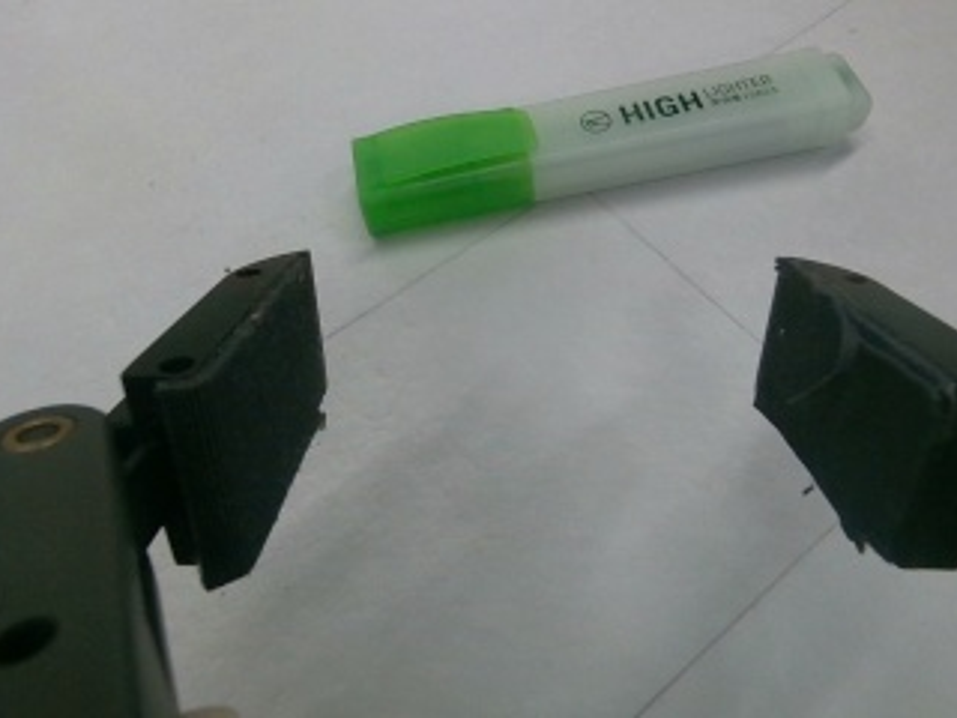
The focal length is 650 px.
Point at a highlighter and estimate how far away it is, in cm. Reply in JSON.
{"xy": [465, 166], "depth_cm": 14.3}
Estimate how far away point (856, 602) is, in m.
0.11
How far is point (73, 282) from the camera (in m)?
0.15
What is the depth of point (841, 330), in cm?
8.6
